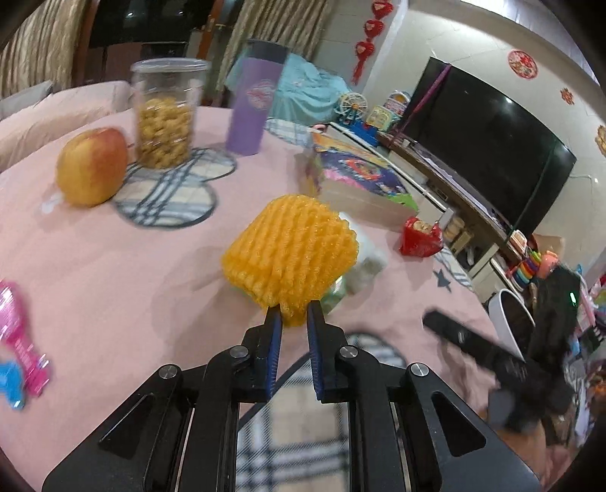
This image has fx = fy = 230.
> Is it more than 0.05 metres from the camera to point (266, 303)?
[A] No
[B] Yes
[B]
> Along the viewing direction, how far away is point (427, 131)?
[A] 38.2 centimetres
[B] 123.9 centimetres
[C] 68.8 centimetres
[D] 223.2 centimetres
[B]
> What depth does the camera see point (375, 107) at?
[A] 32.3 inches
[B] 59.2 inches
[B]
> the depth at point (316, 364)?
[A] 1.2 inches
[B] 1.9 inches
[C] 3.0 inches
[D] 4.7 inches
[C]
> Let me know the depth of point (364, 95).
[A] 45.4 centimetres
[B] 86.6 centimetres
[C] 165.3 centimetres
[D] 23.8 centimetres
[C]
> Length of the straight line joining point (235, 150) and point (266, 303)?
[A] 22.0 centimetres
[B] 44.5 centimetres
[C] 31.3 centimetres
[C]
